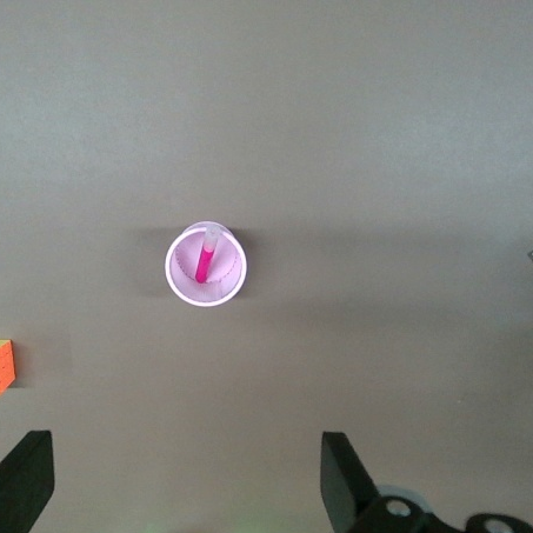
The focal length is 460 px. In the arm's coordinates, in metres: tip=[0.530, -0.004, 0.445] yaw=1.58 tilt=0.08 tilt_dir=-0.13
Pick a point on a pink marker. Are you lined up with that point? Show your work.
Pink marker: at (211, 234)
Where the gripper would land: (212, 278)
Offset right in the image ≈ 0.003 m
Offset up in the image ≈ 0.063 m
Image right, in the arm's axes = (cos(yaw), sin(yaw)) = (cos(1.58), sin(1.58)) = (-0.009, 1.000)
Image up, in the arm's axes = (-sin(yaw), cos(yaw)) = (-1.000, -0.009)
Move = offset right × image right + offset up × image up = 0.003 × (-0.009, 1.000) + 0.063 × (-1.000, -0.009) = (-0.063, 0.002) m
Goal = tip + move = (0.530, -0.004) + (-0.063, 0.002) = (0.467, -0.002) m
Distance to move = √((-0.063)² + 0.002²) = 0.063 m
Lined up (within 0.02 m)? 0.063 ≥ 0.02, so no
